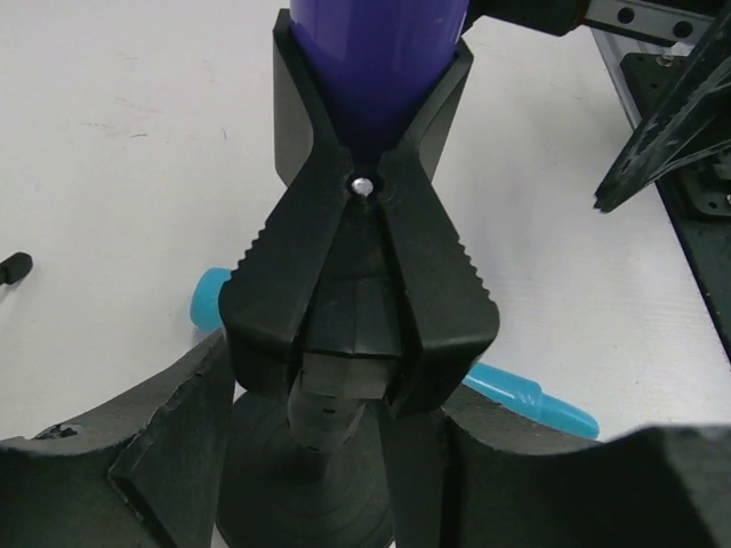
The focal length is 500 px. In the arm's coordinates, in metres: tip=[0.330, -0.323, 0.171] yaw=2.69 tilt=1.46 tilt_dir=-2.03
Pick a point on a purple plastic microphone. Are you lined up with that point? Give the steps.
Purple plastic microphone: at (377, 45)
Where the gripper would land, going straight down: (306, 340)
Gap right in the picture ≈ 0.010 m
Gap up in the picture ≈ 0.015 m
Picture right, in the arm's axes = (cos(yaw), sin(yaw)) = (cos(2.69), sin(2.69)) = (-0.900, 0.436)
Picture up, in the arm's axes = (-sin(yaw), cos(yaw)) = (-0.436, -0.900)
Move = gap right × picture right + gap up × picture up = 0.010 × (-0.900, 0.436) + 0.015 × (-0.436, -0.900) = (-0.016, -0.009) m
New position = tip + move = (0.330, -0.323) + (-0.016, -0.009) = (0.314, -0.332) m
Distance to move = √((-0.016)² + (-0.009)²) = 0.018 m
Lined up (within 0.02 m)? 0.018 < 0.02, so yes
